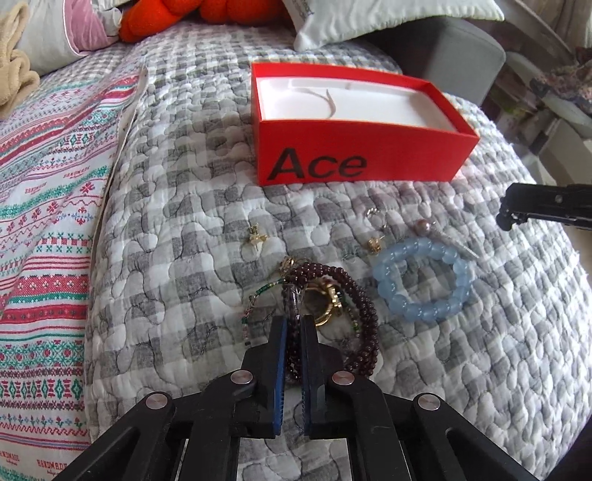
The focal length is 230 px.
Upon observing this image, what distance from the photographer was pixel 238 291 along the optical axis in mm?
151

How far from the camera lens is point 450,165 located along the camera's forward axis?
204 millimetres

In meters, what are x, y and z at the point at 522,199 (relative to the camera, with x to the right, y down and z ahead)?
(0.142, -0.031, 0.127)

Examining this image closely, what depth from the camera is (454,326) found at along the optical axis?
0.507ft

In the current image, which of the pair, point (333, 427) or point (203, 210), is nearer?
point (333, 427)

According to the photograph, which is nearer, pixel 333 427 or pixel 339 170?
pixel 333 427

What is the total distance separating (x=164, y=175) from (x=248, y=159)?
0.068 meters

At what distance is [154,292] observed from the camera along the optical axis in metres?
0.146

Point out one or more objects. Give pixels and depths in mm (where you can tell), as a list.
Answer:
- pale blue bead bracelet (424, 283)
- open red box (355, 159): 186 mm
- dark red bead necklace (355, 296)
- striped patterned cloth (44, 222)

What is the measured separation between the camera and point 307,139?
0.537 feet

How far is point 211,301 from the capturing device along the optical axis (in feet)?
0.482

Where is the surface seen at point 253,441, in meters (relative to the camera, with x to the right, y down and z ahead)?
(-0.021, 0.095, 0.109)

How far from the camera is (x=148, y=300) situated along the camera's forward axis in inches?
5.67

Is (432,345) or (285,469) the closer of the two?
(285,469)

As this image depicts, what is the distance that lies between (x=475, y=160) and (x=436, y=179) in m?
0.096

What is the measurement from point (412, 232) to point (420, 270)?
3.2 cm

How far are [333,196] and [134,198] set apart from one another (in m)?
0.152

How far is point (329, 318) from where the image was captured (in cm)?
14.8
